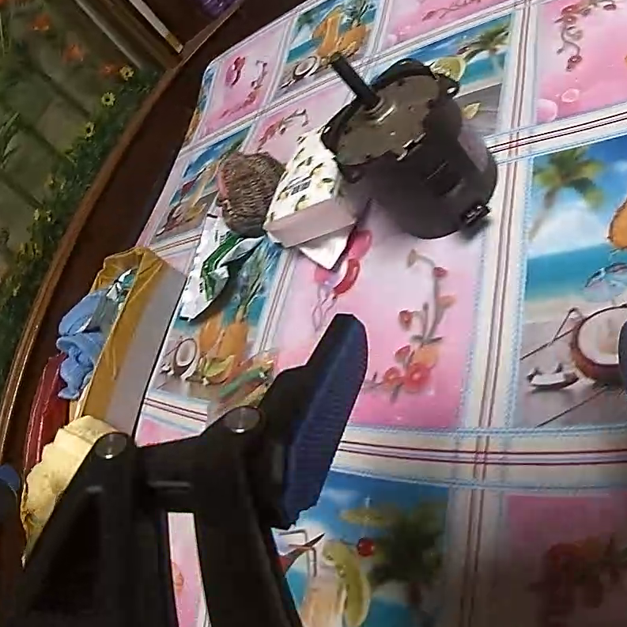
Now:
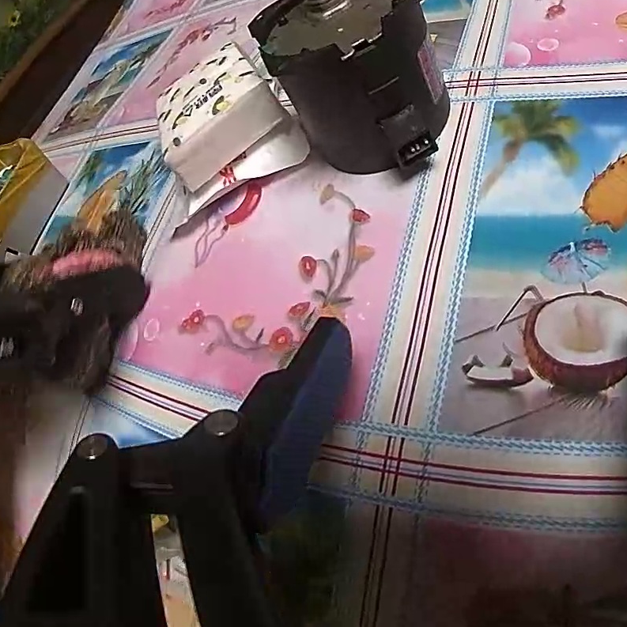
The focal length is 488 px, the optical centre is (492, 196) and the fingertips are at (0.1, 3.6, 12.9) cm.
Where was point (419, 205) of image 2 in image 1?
[484, 257]
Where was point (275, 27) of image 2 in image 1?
[341, 135]
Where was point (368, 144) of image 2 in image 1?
[435, 215]
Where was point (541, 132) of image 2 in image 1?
[572, 178]
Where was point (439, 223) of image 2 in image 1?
[500, 268]
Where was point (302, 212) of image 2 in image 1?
[394, 275]
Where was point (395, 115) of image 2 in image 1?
[451, 190]
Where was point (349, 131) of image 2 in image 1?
[418, 208]
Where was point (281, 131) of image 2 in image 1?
[366, 213]
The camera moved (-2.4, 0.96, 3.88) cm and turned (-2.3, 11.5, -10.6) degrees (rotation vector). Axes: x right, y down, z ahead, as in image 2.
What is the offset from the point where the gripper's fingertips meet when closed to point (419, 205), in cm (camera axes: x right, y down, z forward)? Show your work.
Match in image 1: (484, 257)
Lens distortion: small
With the camera's turn undone = (484, 257) rotated by (2.3, -11.5, 10.6) degrees = (375, 227)
Disparity in x = 375 - 419 = -44 px
Pixels from centre = 375 - 492 = -117 px
Depth = (focal length * move right - pixels from centre * move ahead) / disparity = (488 * (-2.4) - (-117) * 3.88) / (-44) = (-1171.2 - (-453.96)) / (-44) = -717.24 / (-44) = 16.3 cm
Right of the camera = (x - centre x) * depth / focal length = (419 - 492) * 16.3 / 488 = -2.4 cm
Down from the camera = (y - centre y) * depth / focal length = (205 - 196) * 16.3 / 488 = 0.3 cm
Offset = (right, down, depth) - fingertips = (-2.4, 0.3, 16.3) - (0.1, 3.6, 12.9) = (-2.5, -3.3, 3.4) cm
Between the fingers? no
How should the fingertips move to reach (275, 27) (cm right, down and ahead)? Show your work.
Match in image 1: (341, 135)
Lens distortion: too large to triangulate
Estimated depth ~ 15.4 cm
Right of the camera ~ -7.7 cm
Down from the camera ~ -6.0 cm
Offset = (right, down, depth) - fingertips = (-7.7, -6.0, 15.4) - (0.1, 3.6, 12.9) = (-7.8, -9.6, 2.5) cm
Between the fingers? no
